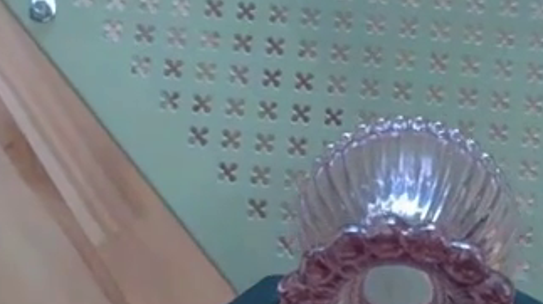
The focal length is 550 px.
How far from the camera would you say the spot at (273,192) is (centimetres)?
18 cm

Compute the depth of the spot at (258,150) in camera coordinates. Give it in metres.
0.19 m

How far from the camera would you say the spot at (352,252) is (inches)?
3 in

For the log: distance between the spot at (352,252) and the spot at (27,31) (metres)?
0.17 m

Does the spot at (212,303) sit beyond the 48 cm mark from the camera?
no

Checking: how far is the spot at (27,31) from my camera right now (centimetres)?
20 cm

